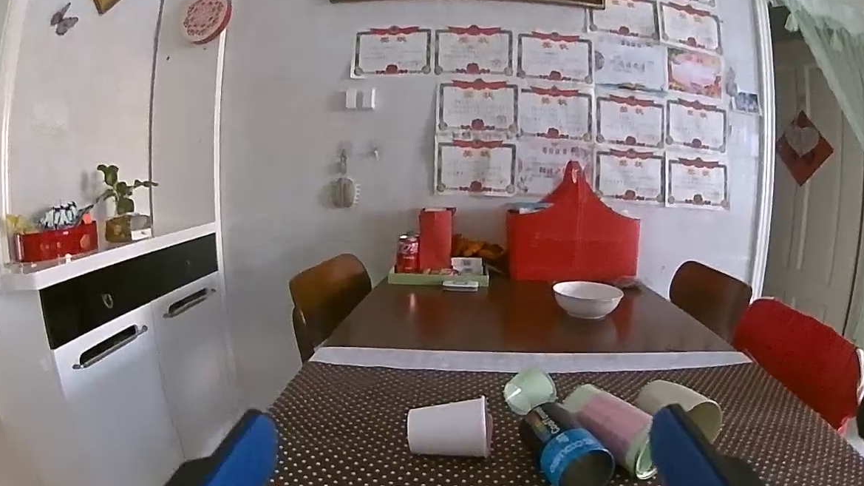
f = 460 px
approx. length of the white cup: 9.5 centimeters.
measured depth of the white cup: 48.7 centimeters.
